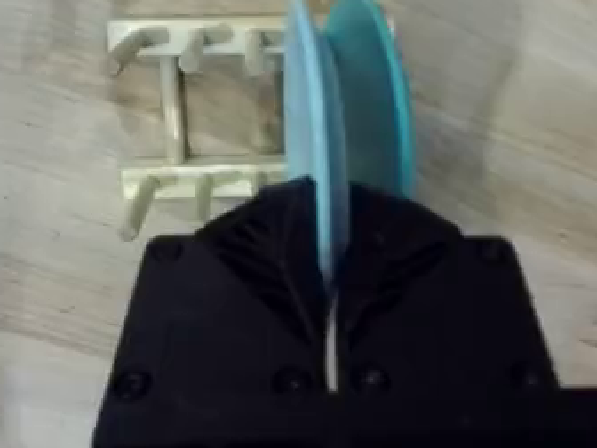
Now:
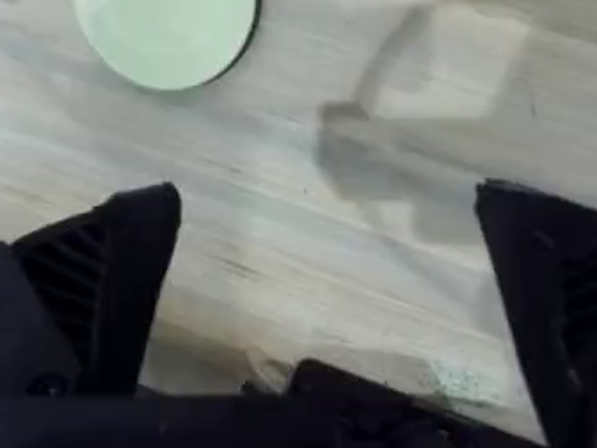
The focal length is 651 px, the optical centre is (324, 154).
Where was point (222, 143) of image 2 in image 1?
out of view
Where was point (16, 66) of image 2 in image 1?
out of view
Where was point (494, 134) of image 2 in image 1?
out of view
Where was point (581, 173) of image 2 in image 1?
out of view
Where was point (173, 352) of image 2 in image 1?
out of view
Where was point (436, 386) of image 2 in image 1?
out of view
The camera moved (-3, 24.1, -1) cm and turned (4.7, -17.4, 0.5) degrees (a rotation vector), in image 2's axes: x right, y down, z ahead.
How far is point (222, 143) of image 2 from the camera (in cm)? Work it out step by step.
In image 1: out of view, so can't triangulate
Estimated depth: about 40.6 cm
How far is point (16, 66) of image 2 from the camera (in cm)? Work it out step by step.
In image 1: out of view, so can't triangulate
Estimated depth: about 42.1 cm
